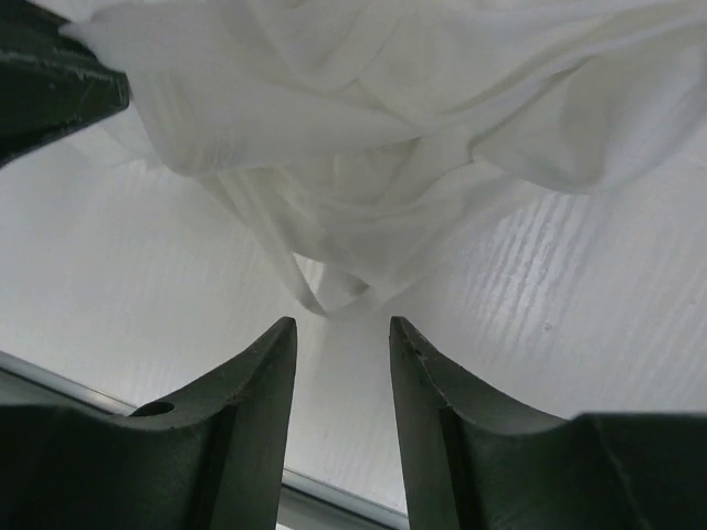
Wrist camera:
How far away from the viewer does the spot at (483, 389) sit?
Approx. 8.8 cm.
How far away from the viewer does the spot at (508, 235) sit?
Approx. 15.8 cm.
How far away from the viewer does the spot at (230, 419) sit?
Approx. 6.9 cm.
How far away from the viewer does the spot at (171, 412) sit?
Approx. 7.2 cm.
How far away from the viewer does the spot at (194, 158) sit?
Approx. 12.7 cm.
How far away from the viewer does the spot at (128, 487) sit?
Approx. 4.3 cm.
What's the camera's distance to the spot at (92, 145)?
Approx. 17.3 cm.
